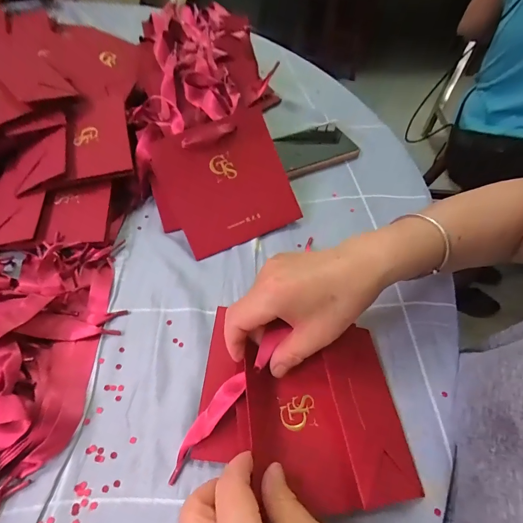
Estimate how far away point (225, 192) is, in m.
0.373
